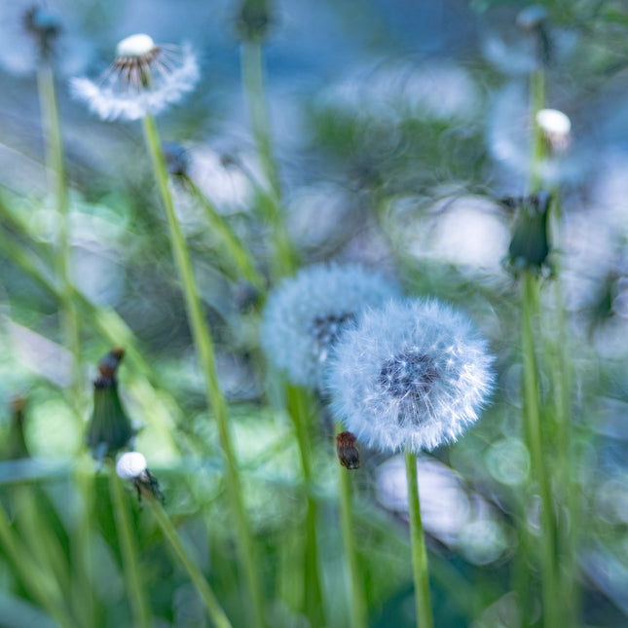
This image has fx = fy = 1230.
1. More than 2.1 cm wide: is that true of the dandelion seed at <409, 376>? Return a boolean.
true
2. how far away is the thin stalk at <563, 431> from the camera in this shot
Give it in centimetres. Digits only.
40.1
3. Judging by the image, how wide do you think the green dandelion stem at <63, 218> is? Give it in centimetres. Digits only.
0.3
4. Of the dandelion seed at <409, 376> and the dried seed head at <317, 315>, which lies nearer to the camera?
dandelion seed
5. The curved green stem at <311, 508> or the small brown bud on stem at <348, 450>: which one is farther away from the camera?
curved green stem
